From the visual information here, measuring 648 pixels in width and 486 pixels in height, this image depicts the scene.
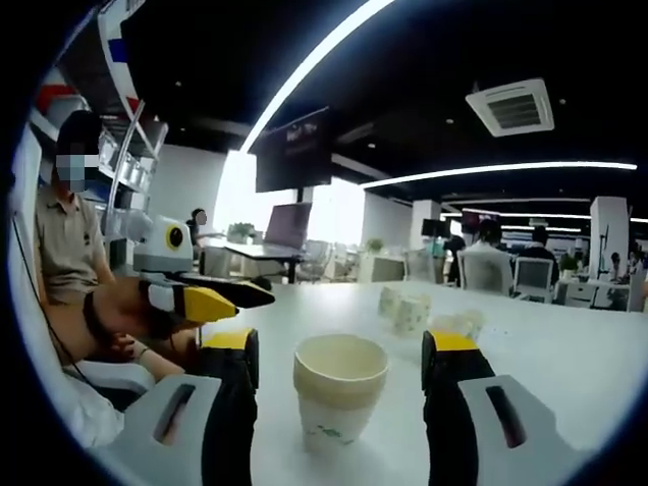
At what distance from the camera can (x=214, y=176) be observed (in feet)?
14.923

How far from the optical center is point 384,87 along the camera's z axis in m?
2.136

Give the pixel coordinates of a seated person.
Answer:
[67,253]

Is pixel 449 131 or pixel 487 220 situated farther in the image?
pixel 449 131

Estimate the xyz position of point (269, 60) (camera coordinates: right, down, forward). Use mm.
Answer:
(-705, -2198, 1861)

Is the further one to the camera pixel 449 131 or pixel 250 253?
pixel 449 131

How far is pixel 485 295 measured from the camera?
84.0cm

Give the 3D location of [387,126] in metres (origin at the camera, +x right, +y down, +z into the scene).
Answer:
(1.018, -1.891, 3.040)

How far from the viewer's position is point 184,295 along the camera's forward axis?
0.146 m

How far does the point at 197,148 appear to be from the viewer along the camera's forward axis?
4.163 m

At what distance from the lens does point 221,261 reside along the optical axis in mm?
2530

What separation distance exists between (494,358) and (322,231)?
532.9 centimetres

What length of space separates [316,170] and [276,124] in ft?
10.770

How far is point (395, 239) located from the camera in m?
6.223

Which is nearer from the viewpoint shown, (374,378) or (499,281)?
(374,378)

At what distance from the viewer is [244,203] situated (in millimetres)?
4838

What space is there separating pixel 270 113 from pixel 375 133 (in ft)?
5.962

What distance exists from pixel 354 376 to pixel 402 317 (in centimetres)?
31.2
